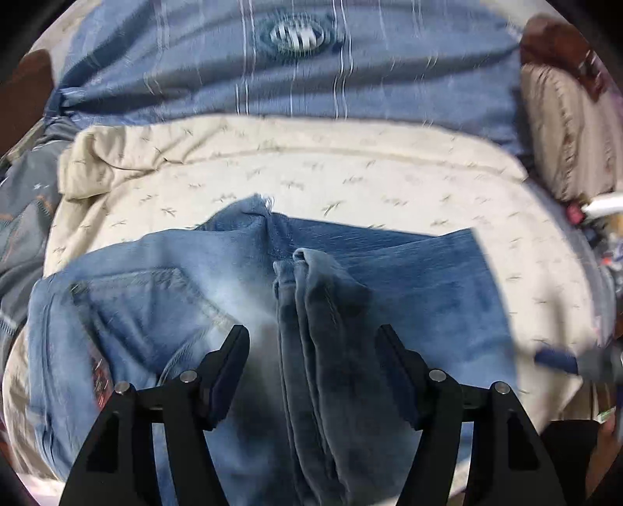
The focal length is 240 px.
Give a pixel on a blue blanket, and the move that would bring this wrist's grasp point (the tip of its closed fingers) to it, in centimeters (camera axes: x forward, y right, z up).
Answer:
(389,70), offset (15.3, 13.4, 36.4)

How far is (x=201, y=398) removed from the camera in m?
0.064

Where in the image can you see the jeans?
[409, 280]

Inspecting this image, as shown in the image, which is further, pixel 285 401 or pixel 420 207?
pixel 420 207

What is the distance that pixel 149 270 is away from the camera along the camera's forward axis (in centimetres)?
13.3

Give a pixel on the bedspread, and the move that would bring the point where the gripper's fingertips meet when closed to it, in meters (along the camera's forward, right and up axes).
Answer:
[351,175], offset (0.122, 0.046, 0.137)

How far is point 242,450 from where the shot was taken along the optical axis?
101mm

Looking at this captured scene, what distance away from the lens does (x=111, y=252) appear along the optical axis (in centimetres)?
12.8

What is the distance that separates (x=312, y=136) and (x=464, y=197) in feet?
0.713

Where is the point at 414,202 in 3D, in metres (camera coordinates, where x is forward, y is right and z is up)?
(0.231, 0.111, 0.068)

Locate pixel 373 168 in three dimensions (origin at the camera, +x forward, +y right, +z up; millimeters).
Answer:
(264, 76, 119)

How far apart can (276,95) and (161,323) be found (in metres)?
0.354

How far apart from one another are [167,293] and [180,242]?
0.117ft

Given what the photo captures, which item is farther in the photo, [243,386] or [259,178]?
[259,178]

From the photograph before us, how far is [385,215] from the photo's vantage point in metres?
0.217

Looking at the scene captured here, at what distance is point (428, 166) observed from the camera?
277 millimetres

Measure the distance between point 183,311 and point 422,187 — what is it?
26.9 cm

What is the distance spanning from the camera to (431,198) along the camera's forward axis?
237 millimetres

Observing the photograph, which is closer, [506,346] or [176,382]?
[176,382]

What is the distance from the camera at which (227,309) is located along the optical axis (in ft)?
0.465
